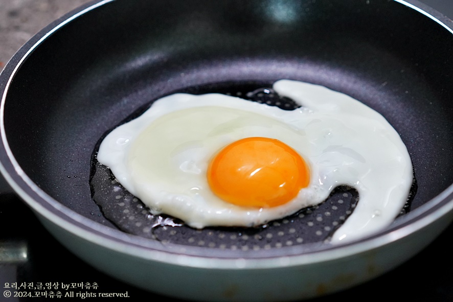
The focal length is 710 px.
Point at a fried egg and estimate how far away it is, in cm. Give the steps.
Pixel: (261, 159)
Edges: (99, 154), (411, 166)
Size in pixels = √((411 - 99)² + (166 - 154)²) = 312 px
Actual size ≈ 12.5 cm
Depth = focal length · actual size / size in pixels = 710 · 12.5 / 312 = 28.4 cm
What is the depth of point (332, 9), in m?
0.336
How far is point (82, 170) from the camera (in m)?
0.294
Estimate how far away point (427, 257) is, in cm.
25.2
